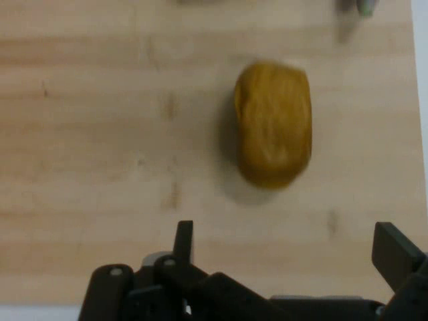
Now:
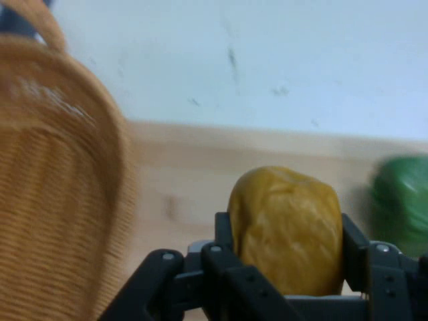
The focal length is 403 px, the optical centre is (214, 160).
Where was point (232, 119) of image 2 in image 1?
out of view
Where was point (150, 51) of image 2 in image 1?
out of view
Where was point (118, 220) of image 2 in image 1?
out of view
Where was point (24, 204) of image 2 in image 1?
out of view
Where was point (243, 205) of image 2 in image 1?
moved
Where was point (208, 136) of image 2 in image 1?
out of view
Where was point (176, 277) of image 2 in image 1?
on the gripper
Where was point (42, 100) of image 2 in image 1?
out of view
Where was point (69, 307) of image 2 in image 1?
out of view
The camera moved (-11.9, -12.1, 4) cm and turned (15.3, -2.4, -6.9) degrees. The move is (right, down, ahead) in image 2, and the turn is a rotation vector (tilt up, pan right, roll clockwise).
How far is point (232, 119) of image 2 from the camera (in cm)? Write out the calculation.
In image 1: out of view, so can't triangulate
Depth by eye ≈ 39.0 cm
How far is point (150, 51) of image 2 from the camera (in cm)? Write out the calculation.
In image 1: out of view, so can't triangulate
Depth by eye ≈ 42.8 cm
